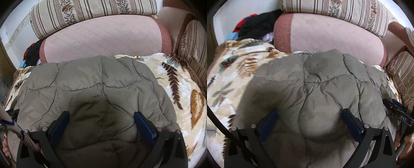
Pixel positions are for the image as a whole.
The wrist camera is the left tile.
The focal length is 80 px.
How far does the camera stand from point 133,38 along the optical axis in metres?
0.271

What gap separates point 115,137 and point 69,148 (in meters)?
0.062

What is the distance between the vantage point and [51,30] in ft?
0.927

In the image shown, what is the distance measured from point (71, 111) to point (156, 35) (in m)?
0.431

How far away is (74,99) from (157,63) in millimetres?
320

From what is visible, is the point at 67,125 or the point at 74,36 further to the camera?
the point at 74,36

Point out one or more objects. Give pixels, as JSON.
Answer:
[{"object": "striped cushion", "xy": [194, 51]}]

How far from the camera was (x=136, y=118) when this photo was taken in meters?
0.094

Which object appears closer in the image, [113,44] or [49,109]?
[49,109]

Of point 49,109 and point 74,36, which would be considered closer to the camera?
point 49,109

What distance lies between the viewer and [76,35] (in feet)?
0.943

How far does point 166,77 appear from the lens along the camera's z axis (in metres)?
0.199

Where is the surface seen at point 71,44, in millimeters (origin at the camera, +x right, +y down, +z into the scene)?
(-140, -206, 305)

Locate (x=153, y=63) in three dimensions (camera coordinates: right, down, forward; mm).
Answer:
(205, -105, 259)

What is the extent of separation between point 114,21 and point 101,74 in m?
0.304

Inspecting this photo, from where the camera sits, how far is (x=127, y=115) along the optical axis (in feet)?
0.322

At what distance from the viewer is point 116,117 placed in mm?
98

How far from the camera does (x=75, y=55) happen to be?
1.124ft
